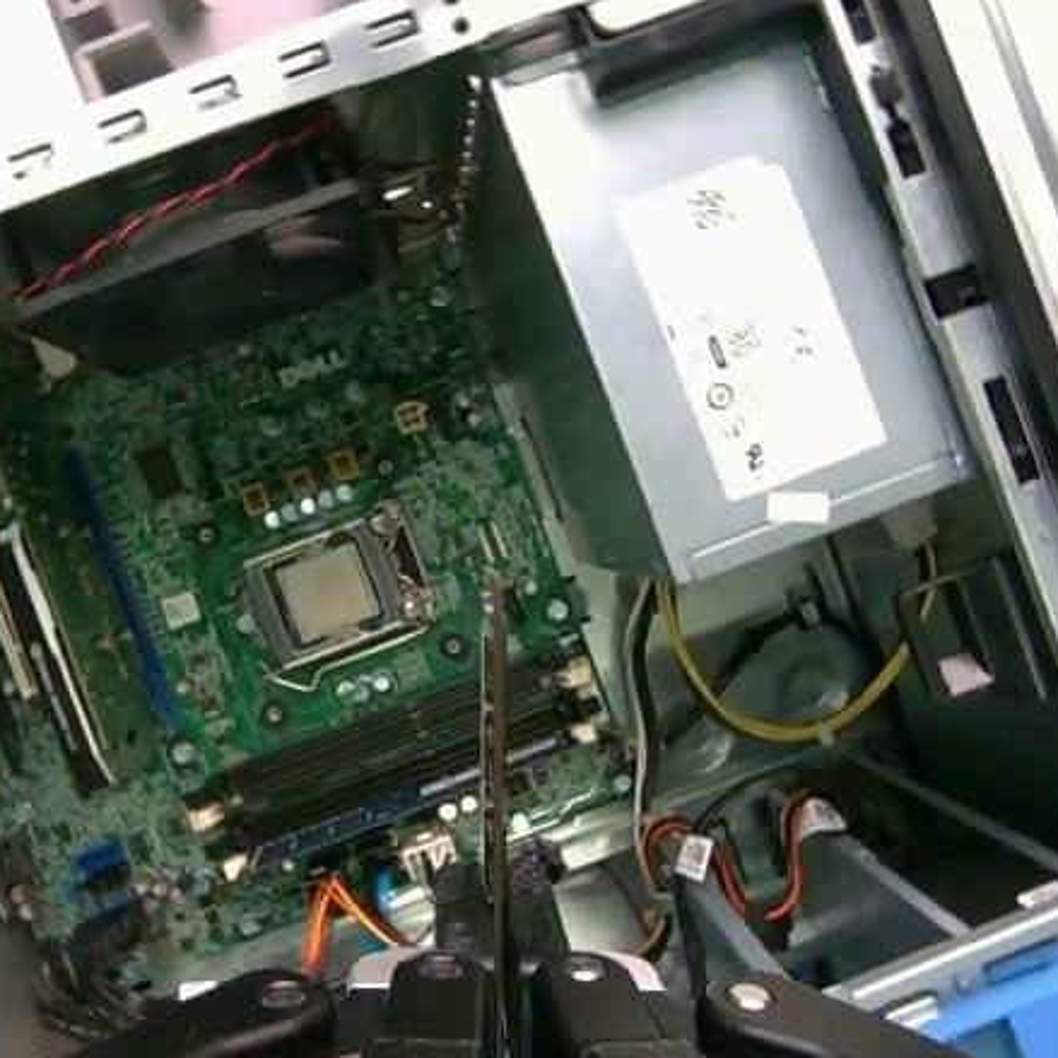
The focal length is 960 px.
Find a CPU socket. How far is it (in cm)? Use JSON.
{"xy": [343, 591], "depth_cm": 36.8}
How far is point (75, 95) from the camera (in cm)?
38.3
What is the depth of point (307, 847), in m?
0.359
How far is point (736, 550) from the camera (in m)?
0.235
